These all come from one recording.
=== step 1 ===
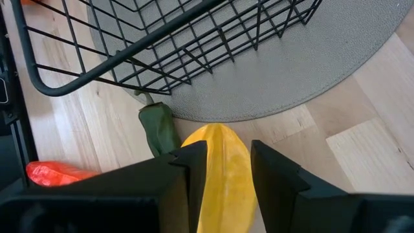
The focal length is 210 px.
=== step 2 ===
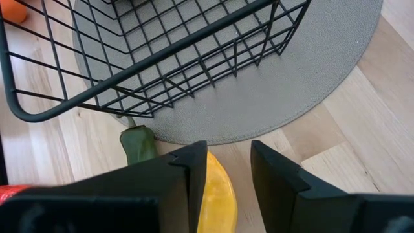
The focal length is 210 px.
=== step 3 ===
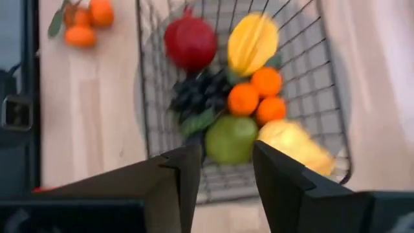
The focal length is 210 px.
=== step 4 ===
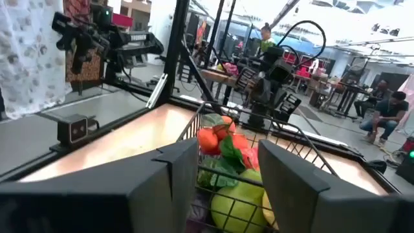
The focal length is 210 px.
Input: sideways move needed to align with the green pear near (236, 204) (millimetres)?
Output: 28 millimetres to the right.
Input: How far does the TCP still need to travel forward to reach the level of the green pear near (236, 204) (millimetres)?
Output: 119 millimetres.
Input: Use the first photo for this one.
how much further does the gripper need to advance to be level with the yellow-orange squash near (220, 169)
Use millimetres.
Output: 44 millimetres.
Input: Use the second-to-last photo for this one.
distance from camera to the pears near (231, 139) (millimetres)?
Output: 288 millimetres.
